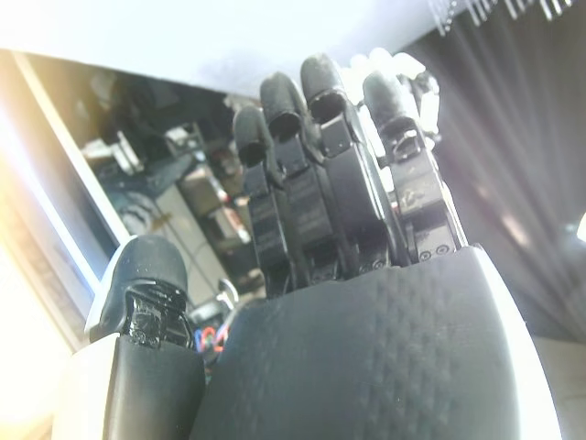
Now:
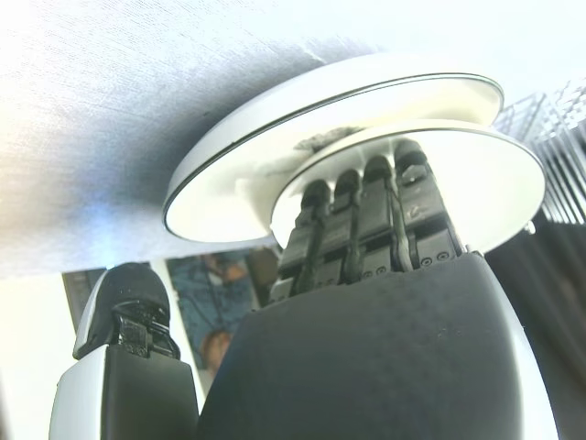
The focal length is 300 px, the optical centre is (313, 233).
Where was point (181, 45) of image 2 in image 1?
out of view
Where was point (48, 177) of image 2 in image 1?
out of view
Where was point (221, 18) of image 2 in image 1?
out of view
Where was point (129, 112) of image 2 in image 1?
out of view
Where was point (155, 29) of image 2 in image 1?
out of view
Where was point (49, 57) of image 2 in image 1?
out of view
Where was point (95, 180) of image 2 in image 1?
out of view
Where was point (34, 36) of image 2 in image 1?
out of view
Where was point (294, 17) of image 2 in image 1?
out of view
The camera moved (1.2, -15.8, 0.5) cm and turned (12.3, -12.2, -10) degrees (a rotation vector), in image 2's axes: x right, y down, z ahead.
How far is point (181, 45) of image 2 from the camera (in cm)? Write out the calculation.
Match in image 1: out of view, so can't triangulate
Depth ~ 9.2 cm
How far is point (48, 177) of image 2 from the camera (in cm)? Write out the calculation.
Match in image 1: out of view, so can't triangulate
Depth ~ 12.4 cm
